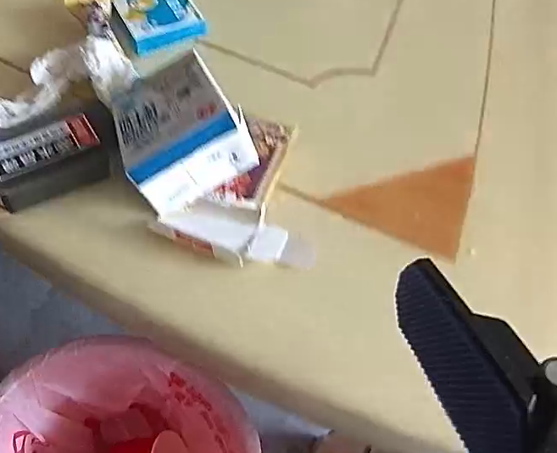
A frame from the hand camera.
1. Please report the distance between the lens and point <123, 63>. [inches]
Close to 13.5 in.
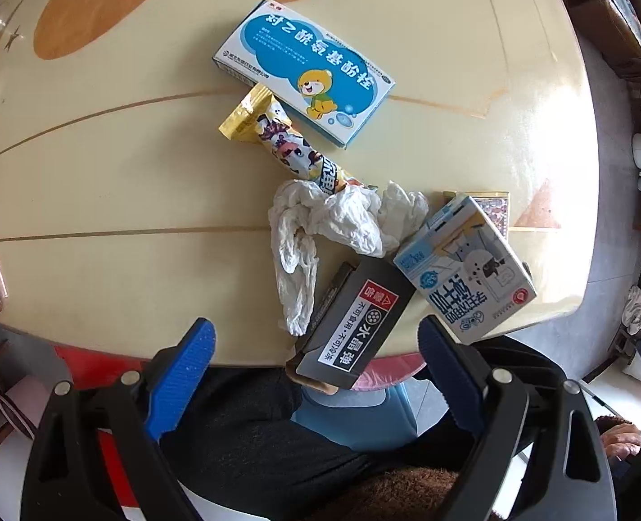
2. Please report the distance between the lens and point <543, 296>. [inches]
Close to 10.0 in.
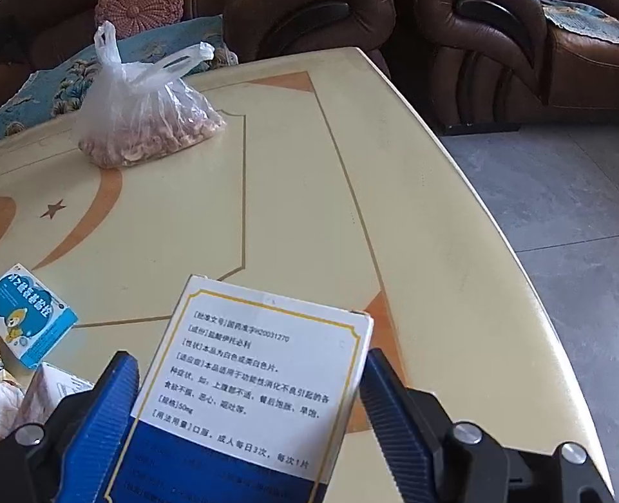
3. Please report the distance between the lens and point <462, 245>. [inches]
Close to 11.8 in.
